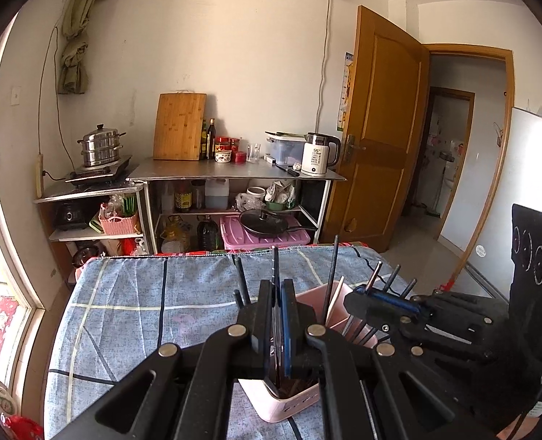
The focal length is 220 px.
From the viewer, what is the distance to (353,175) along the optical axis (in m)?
1.401

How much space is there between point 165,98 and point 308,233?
1277 mm

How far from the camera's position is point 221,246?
4.897ft

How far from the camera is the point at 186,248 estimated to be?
142.6cm

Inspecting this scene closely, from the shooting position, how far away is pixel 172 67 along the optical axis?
1063mm

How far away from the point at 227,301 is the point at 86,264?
360 millimetres

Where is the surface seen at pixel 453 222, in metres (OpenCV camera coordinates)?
(2.245, 0.005, 2.074)

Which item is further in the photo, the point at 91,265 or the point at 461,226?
the point at 461,226

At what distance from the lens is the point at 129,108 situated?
3.571ft

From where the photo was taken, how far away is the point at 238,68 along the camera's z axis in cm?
119.5

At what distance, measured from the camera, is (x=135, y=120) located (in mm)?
1138

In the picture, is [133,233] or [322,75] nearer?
[133,233]

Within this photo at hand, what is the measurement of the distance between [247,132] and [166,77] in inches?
26.44

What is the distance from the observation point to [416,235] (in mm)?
2385

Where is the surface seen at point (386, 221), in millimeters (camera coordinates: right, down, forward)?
(978, 6, 1727)

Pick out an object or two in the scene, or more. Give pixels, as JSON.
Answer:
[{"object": "chopstick", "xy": [275, 266]}]

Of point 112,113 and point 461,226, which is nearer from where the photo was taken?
point 112,113

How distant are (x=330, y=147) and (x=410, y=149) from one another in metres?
0.820
